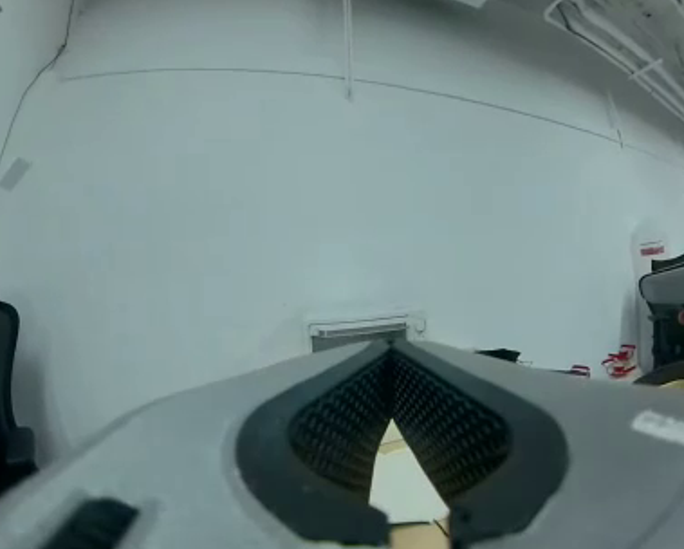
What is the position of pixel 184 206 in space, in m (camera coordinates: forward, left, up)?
(1.041, 0.651, 0.251)

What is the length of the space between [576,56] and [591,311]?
7.980 feet

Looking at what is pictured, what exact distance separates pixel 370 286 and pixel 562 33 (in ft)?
10.237

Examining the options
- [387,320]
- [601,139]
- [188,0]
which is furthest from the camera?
[601,139]

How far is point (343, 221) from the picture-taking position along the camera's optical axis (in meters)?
1.147

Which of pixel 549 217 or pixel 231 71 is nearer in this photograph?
pixel 231 71

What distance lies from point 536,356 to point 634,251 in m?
1.421

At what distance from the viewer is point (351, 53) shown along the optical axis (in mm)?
1125

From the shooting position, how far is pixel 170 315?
1039mm

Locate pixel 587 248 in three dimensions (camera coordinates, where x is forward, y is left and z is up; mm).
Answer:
(1405, -1636, 94)

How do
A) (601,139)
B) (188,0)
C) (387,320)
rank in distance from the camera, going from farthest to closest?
1. (601,139)
2. (188,0)
3. (387,320)

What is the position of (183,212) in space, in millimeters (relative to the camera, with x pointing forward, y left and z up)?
(1041, 656, 228)

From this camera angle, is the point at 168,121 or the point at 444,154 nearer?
the point at 168,121

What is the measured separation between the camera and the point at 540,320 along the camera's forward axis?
52.15 inches

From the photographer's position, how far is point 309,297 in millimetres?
1128

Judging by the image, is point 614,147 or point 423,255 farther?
point 614,147

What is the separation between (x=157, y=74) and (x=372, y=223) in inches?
50.45

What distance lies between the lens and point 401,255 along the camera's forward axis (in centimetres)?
118.9

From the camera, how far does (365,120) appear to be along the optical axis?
1158 millimetres

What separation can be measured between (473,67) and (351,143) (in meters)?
1.055

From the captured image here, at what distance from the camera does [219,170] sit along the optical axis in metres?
1.059

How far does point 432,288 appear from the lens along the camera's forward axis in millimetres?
1214

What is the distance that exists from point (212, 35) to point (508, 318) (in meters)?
2.154
